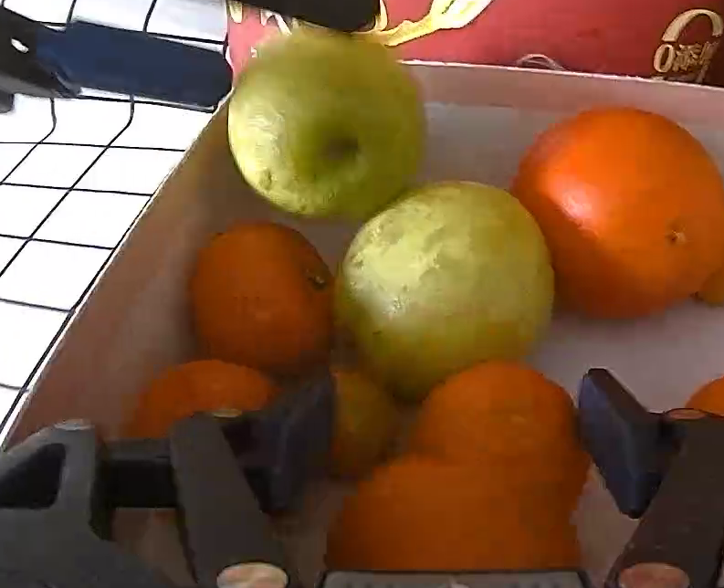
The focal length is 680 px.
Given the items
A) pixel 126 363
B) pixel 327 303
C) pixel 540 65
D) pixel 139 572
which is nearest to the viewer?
pixel 139 572

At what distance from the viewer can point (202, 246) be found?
0.20 metres

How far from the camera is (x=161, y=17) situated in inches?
13.36

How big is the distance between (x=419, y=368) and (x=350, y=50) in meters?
0.08

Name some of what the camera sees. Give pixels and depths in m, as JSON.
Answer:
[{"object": "big orange", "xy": [627, 213], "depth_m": 0.177}]

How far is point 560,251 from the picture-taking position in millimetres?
188

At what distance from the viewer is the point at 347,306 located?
18.5cm

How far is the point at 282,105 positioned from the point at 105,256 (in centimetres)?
14.1

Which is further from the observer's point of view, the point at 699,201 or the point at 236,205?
the point at 236,205

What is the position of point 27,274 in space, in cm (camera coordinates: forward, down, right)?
(25.8, -0.5, -14.0)

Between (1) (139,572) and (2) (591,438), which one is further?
(2) (591,438)

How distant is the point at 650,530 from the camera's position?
64mm

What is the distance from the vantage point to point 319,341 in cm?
19.5

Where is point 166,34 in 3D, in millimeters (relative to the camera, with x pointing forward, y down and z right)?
(338, -136, -109)

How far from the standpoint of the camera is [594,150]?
0.606 ft

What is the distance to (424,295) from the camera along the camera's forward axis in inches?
6.73

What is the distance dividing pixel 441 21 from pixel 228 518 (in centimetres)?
20.5

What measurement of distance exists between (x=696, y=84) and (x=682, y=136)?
0.184 feet
